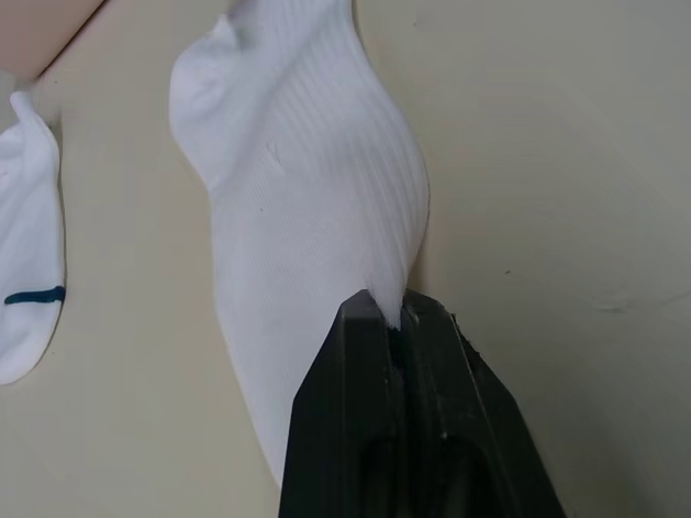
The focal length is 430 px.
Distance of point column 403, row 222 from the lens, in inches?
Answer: About 3.9 inches.
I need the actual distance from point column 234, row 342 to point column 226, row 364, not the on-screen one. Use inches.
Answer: About 0.4 inches.
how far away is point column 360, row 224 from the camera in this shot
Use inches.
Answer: About 4.0 inches.
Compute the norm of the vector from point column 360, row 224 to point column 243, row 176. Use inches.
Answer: About 2.1 inches.
